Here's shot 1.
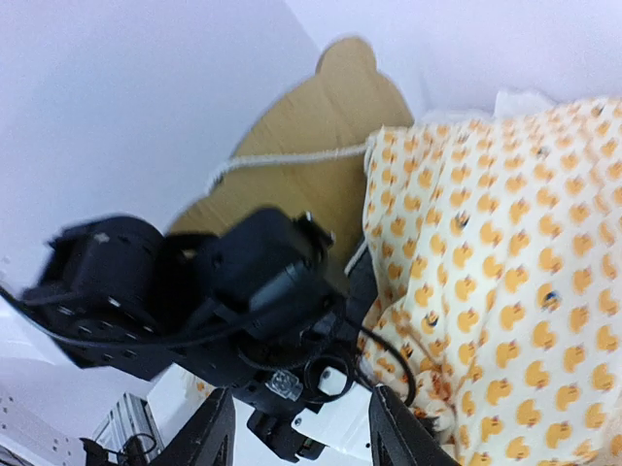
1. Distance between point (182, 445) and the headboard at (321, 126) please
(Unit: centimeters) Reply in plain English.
The distance separating point (182, 445) and the headboard at (321, 126) is roughly 32.3 centimeters.
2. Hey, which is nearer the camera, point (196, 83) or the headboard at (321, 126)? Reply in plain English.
Weighing point (196, 83) against the headboard at (321, 126) for camera distance, the nearer is the headboard at (321, 126).
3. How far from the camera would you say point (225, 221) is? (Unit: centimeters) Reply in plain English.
Looking through the camera, point (225, 221) is about 29.5 centimeters away.
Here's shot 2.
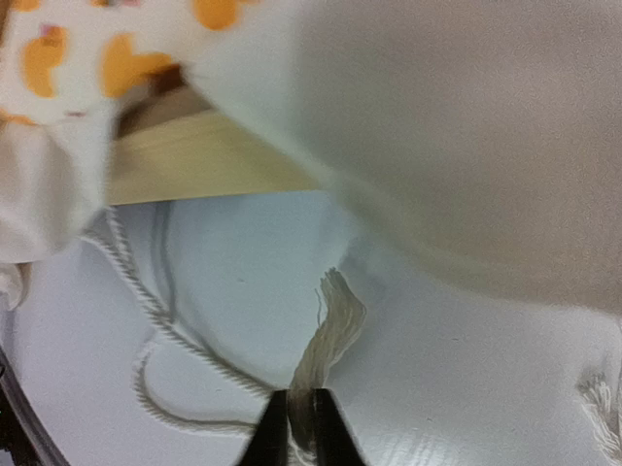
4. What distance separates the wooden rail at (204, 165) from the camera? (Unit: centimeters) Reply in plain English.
Measured from the camera, the wooden rail at (204, 165) is 8.4 centimeters away.
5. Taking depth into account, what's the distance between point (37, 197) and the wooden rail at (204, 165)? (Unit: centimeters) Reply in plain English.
Taking depth into account, point (37, 197) and the wooden rail at (204, 165) are 5.0 centimeters apart.
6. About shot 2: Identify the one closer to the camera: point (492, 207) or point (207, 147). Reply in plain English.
Depth-wise, of point (492, 207) and point (207, 147), the nearer is point (207, 147).
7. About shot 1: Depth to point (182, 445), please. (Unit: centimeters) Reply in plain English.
From where the picture was taken, point (182, 445) is about 6.1 centimeters away.
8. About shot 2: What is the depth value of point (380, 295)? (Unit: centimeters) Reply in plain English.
Seen from the camera, point (380, 295) lies at a depth of 13.9 centimeters.
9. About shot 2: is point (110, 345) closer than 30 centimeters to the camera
yes
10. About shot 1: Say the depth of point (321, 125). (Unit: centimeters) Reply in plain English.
Point (321, 125) sits 33.7 centimeters from the camera.
